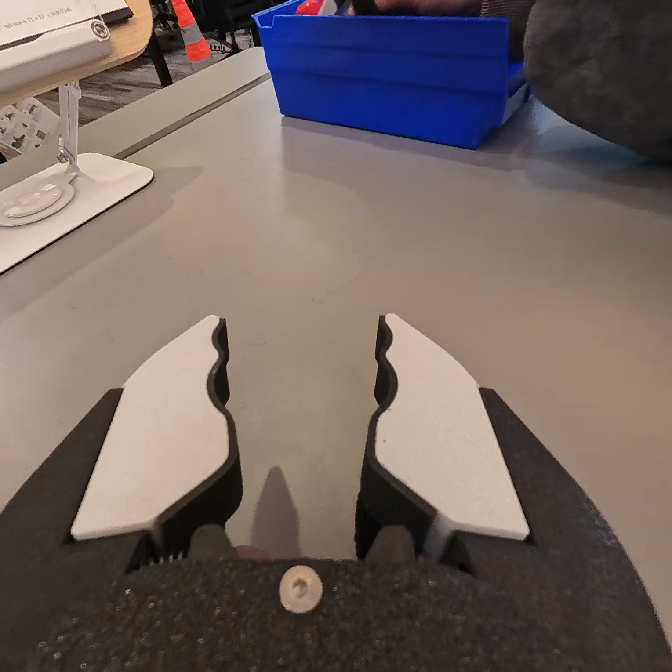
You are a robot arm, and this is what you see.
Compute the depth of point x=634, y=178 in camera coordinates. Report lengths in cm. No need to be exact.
around 32 cm
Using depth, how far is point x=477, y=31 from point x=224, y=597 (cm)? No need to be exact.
around 40 cm
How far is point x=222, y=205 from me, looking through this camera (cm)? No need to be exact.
around 34 cm
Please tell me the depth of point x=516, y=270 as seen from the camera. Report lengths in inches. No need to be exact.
around 10 in
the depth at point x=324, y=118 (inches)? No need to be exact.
around 17 in
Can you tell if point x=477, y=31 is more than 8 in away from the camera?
yes
